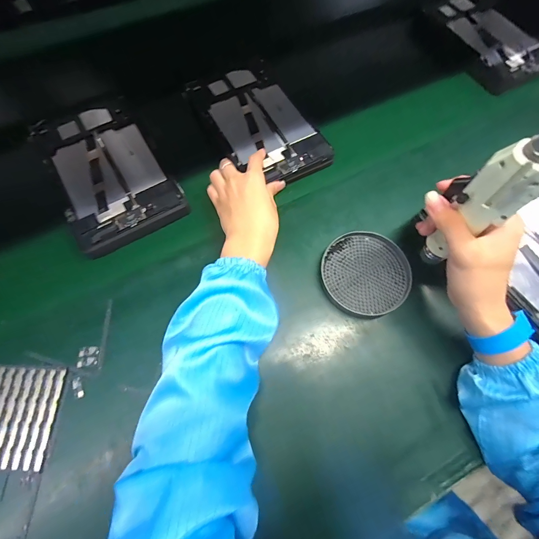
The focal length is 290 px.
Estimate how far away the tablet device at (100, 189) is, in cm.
44.3
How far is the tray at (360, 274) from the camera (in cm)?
39.6
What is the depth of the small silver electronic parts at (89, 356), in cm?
36.0
